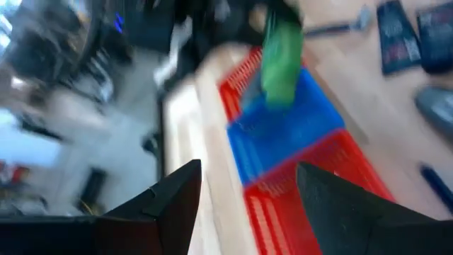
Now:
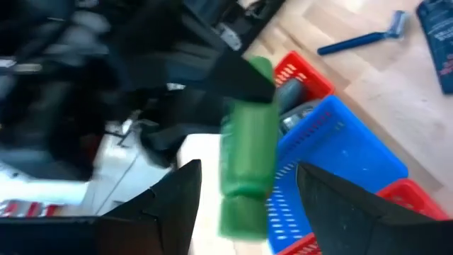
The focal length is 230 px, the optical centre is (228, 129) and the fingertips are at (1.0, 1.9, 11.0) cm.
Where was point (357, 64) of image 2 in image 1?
[328, 48]
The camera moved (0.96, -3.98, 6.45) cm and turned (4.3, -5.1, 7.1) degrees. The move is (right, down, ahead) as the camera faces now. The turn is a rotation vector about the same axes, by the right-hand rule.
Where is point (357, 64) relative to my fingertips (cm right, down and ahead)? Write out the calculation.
Same point in image 1: (328, 48)
Lens distortion: small
Corrected for the turn = (328, 48) rotated by (-4.3, 5.1, -7.1) degrees = (340, 51)
Disparity in x = 340 - 357 = -17 px
Pixels from centre = 340 - 228 = 112 px
Depth = (focal length · move right - pixels from centre · move ahead) / disparity = (230 · 0.96 - 112 · 6.45) / (-17) = (220.8 - 722.4) / (-17) = -501.6 / (-17) = 29.5 cm
Right of the camera ≈ 16.8 cm
Down from the camera ≈ -8.4 cm
From the fingertips = (right, down, depth) - fingertips = (16.8, -8.4, 29.5) - (1.0, 1.9, 11.0) = (15.8, -10.3, 18.5) cm
Between the fingers? no
